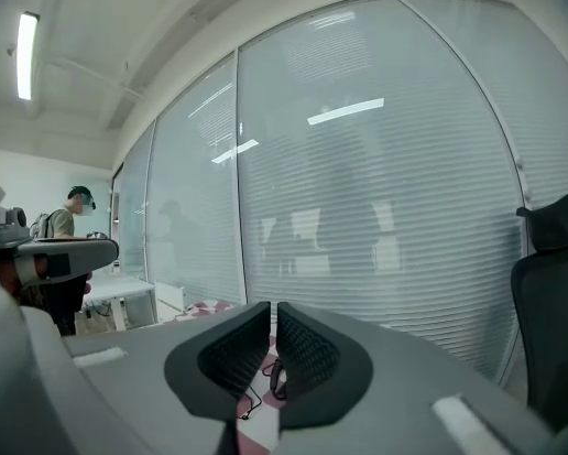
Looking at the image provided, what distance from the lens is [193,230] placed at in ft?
2.782

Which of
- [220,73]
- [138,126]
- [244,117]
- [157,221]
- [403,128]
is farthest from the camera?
[138,126]

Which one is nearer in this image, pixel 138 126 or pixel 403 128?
pixel 403 128

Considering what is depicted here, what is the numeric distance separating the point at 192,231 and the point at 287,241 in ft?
1.907

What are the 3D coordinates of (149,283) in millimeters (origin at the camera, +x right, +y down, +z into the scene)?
(-1125, 481, 1120)

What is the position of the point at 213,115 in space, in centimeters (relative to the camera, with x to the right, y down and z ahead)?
(-41.6, -66.2, 81.4)

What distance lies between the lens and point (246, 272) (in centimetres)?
68.7

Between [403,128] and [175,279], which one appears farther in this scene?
[175,279]

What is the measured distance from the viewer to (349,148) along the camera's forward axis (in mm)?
512

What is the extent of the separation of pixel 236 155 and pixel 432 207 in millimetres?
789

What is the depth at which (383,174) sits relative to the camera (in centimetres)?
46.8

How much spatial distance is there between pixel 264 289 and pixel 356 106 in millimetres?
784

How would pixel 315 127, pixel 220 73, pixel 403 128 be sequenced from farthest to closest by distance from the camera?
1. pixel 220 73
2. pixel 315 127
3. pixel 403 128

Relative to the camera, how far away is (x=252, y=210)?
677 mm

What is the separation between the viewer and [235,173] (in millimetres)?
714

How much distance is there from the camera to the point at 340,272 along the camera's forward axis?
527mm

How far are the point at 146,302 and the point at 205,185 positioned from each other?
1228mm

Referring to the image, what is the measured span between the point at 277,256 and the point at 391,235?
0.398 meters

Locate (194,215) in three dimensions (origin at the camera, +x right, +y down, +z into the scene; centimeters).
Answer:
(-49.6, -6.5, 84.5)

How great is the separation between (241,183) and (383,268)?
0.637m

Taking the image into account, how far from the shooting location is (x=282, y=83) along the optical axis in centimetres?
62.1

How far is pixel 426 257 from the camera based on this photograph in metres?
0.413
